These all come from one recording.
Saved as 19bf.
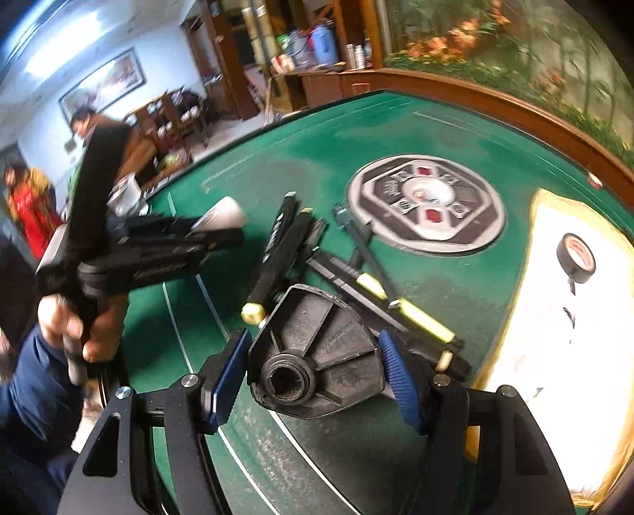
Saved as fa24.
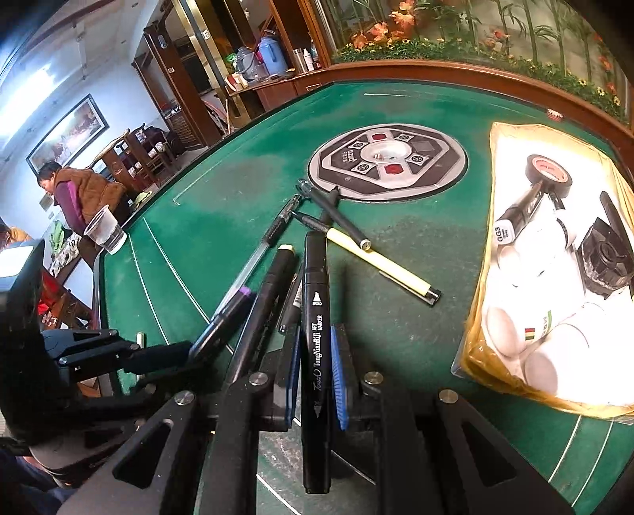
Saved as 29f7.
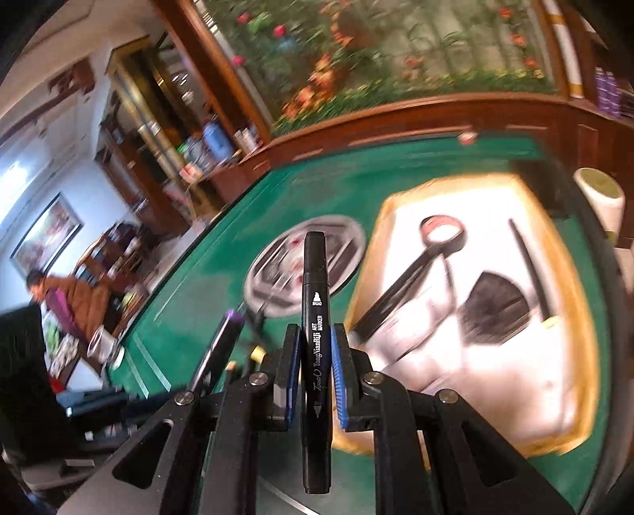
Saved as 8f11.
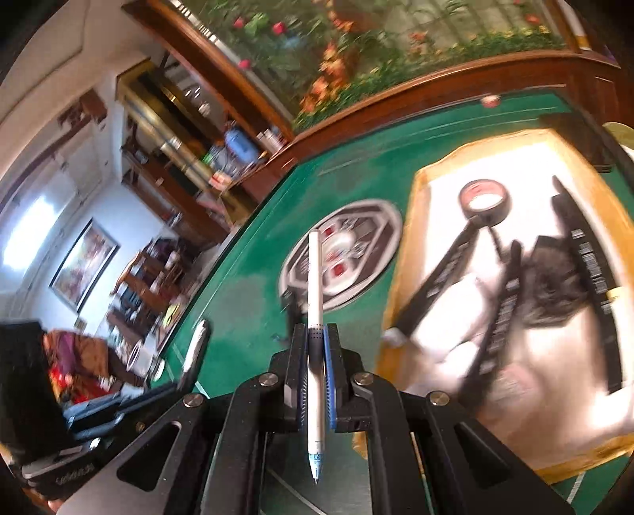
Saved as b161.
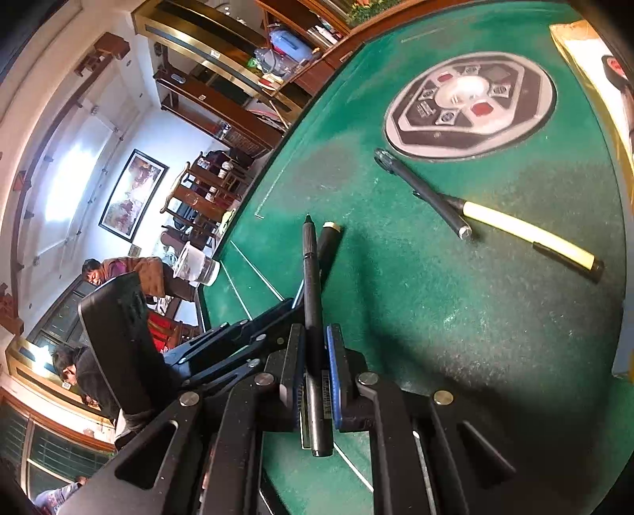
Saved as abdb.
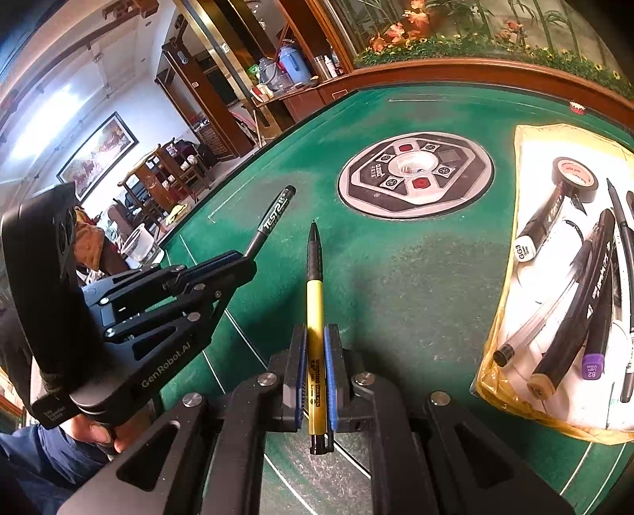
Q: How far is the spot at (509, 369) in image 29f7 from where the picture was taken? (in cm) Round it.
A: 13
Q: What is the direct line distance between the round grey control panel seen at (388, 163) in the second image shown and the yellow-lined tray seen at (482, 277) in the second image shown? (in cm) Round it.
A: 19
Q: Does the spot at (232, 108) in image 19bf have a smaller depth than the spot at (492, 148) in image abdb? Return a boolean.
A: false
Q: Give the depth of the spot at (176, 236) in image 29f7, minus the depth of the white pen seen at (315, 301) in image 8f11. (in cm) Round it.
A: 341
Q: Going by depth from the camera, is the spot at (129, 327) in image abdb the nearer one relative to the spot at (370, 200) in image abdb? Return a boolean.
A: true
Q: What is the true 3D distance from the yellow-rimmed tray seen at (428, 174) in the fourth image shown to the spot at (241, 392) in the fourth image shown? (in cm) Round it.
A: 28
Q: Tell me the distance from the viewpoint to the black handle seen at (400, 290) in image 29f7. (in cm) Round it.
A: 20
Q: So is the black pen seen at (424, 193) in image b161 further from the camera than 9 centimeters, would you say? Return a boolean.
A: true
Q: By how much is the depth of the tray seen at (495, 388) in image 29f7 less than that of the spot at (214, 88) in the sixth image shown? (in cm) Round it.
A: 278
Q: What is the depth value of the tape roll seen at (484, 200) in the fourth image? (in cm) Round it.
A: 19
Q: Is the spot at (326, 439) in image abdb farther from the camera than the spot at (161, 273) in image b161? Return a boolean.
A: false
